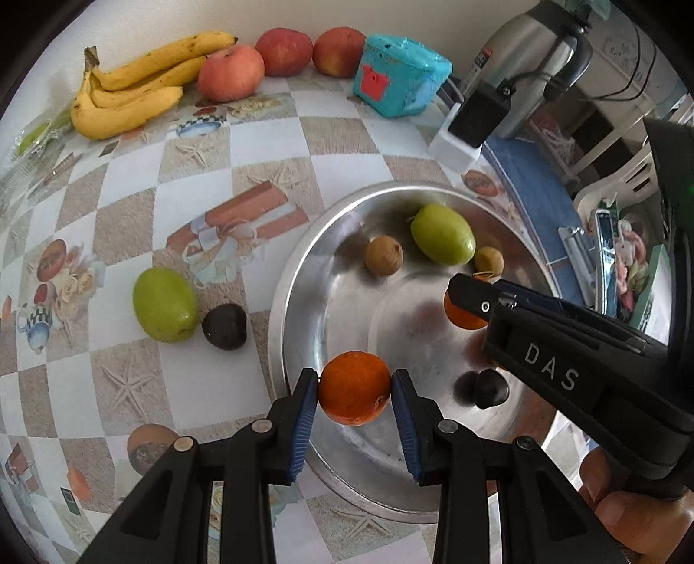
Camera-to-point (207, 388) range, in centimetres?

13.8 cm

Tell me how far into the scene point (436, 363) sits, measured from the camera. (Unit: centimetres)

17.5 cm

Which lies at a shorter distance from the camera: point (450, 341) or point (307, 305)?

Point (307, 305)

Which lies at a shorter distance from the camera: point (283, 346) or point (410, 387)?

Point (410, 387)

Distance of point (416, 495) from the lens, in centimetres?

12.9 cm

